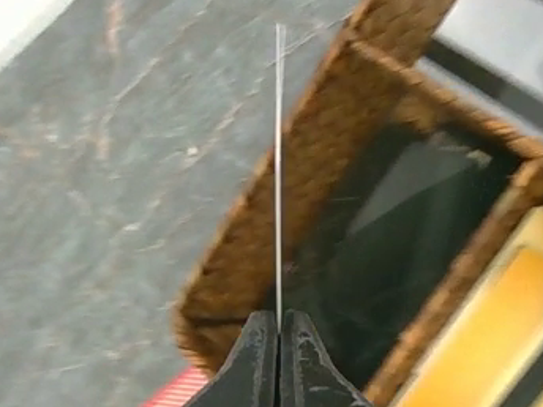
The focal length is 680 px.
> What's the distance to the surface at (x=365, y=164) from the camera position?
That's 336 millimetres.
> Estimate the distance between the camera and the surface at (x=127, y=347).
About 419 millimetres.
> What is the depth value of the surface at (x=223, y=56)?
Around 407 millimetres.
